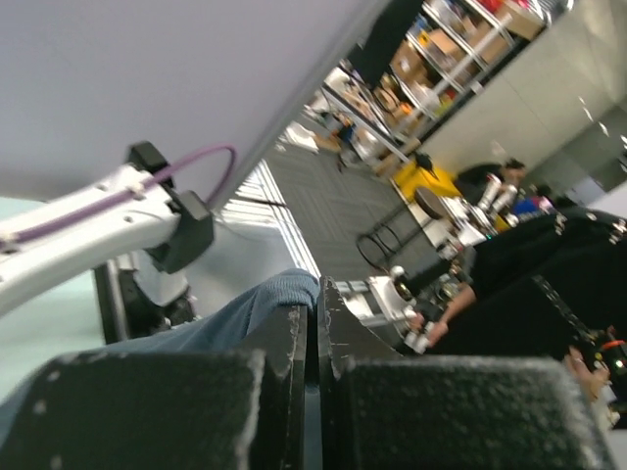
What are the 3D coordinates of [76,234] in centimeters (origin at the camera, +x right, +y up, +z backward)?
(-17.7, -0.1, -28.4)

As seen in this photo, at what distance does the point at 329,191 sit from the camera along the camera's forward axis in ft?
11.66

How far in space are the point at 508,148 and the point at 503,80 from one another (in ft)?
2.61

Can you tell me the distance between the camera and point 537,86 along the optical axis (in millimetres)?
3960

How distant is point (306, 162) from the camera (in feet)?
11.97

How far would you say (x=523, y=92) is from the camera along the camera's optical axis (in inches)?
157.22

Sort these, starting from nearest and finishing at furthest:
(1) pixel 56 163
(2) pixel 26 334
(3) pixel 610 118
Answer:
1. (2) pixel 26 334
2. (1) pixel 56 163
3. (3) pixel 610 118

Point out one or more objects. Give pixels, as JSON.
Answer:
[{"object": "grey cloth", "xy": [250, 307]}]

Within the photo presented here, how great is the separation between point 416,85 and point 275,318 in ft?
15.16

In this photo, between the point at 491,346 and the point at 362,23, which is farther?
the point at 491,346

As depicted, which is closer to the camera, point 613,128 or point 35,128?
point 35,128

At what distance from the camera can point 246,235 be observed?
3.515 ft

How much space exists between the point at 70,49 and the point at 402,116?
404.9 cm

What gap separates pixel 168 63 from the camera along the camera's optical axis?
0.68 metres

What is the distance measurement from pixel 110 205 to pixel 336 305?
0.27m

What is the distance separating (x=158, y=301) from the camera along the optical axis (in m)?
0.60

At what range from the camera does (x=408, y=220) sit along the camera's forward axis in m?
4.01

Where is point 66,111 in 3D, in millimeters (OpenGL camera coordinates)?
(-436, 213, -669)
